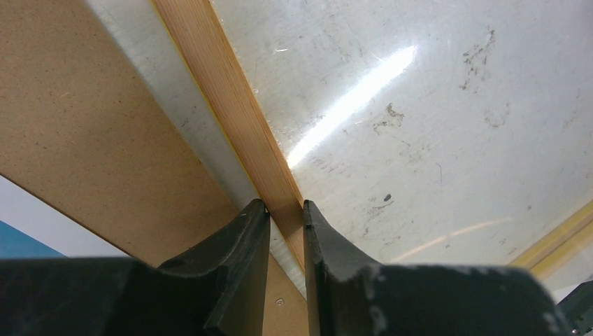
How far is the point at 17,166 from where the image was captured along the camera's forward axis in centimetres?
11.1

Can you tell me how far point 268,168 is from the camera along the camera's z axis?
14.5 cm

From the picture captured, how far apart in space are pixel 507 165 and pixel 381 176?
12.0 centimetres

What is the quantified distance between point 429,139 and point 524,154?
104 mm

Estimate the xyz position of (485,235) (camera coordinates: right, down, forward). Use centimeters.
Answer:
(16.0, 5.3, 25.2)

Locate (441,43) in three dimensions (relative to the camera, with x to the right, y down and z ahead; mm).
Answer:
(83, -72, 169)

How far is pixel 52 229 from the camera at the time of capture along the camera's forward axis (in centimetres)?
12.2

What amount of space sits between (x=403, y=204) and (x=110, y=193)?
0.17m

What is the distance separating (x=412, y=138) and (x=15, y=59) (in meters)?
0.19

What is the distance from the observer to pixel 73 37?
0.345 ft

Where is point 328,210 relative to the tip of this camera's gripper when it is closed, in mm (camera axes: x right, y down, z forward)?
(25, 6, 29)

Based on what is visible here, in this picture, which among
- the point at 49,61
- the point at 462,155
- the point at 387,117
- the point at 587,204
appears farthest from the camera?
the point at 587,204

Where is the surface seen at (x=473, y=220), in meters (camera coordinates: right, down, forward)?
(0.141, 0.038, 0.238)

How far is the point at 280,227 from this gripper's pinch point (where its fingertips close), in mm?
16

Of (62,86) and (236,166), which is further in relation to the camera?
(236,166)

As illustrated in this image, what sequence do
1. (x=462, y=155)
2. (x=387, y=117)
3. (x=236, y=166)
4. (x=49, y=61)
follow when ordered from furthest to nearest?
(x=462, y=155) → (x=387, y=117) → (x=236, y=166) → (x=49, y=61)

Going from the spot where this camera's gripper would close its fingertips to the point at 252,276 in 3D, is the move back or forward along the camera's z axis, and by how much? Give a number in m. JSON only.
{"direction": "back", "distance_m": 0.061}

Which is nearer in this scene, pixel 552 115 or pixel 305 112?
pixel 305 112

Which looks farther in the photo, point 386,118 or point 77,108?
point 386,118

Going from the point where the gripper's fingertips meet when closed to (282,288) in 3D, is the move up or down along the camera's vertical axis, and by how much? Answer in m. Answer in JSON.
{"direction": "down", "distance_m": 0.054}

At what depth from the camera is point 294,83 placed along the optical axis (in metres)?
0.14

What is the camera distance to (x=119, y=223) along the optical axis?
0.13 meters

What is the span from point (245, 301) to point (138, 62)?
0.324ft

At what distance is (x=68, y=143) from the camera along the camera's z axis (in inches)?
4.53

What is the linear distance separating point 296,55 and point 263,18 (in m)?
0.02

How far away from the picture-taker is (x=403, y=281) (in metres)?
0.03

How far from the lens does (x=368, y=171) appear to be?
0.593 ft
